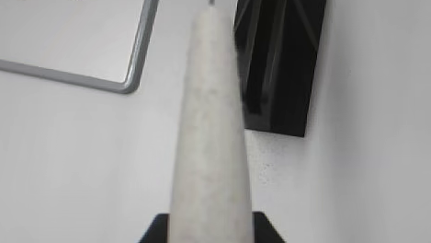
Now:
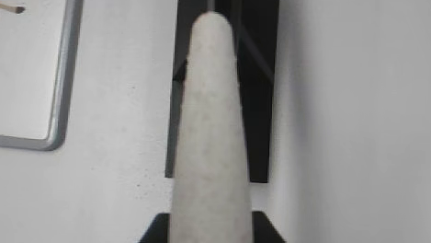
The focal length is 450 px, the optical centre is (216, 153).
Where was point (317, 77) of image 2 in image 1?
[356, 49]
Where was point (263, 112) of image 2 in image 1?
[305, 74]
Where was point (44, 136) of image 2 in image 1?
[122, 80]
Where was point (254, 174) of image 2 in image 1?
[292, 129]
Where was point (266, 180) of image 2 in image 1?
[302, 134]
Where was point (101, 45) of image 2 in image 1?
[175, 10]
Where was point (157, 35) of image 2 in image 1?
[222, 5]
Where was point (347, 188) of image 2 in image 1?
[374, 146]
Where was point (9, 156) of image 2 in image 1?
[92, 94]
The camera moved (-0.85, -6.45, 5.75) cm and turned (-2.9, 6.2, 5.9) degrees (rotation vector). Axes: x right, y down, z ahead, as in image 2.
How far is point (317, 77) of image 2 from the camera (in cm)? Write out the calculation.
In image 1: (356, 49)
Lens distortion: small
With the camera's turn undone = (356, 49) rotated by (2.9, -6.2, -5.9) degrees = (293, 16)
Disparity in y = 16 - 77 = -61 px
Pixels from centre = 16 - 153 = -137 px
Depth = (focal length · move down - pixels from centre · move ahead) / disparity = (450 · (-6.45) - (-137) · 5.75) / (-61) = (-2902.5 - (-787.75)) / (-61) = -2114.75 / (-61) = 34.7 cm
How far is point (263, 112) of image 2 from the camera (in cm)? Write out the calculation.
In image 1: (305, 74)
Lens distortion: small
With the camera's turn undone = (305, 74) rotated by (2.9, -6.2, -5.9) degrees = (246, 45)
Disparity in y = 45 - 112 = -67 px
Pixels from centre = 45 - 153 = -108 px
Depth = (focal length · move down - pixels from centre · move ahead) / disparity = (450 · (-6.45) - (-108) · 5.75) / (-67) = (-2902.5 - (-621)) / (-67) = -2281.5 / (-67) = 34.1 cm
